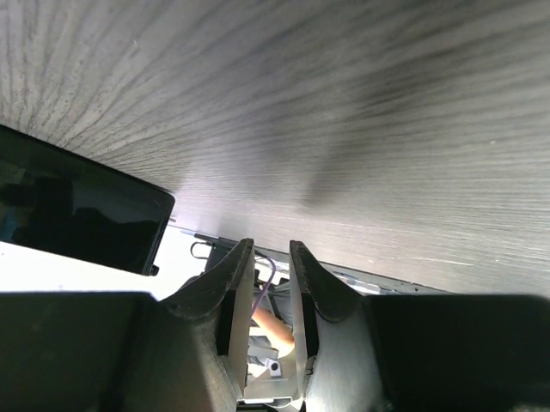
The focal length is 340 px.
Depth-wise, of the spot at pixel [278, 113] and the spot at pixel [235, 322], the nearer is the spot at pixel [278, 113].
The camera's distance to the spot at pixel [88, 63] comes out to 64 millimetres.
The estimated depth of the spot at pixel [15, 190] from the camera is 159 millimetres.
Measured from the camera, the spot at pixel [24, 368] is 31 millimetres away.
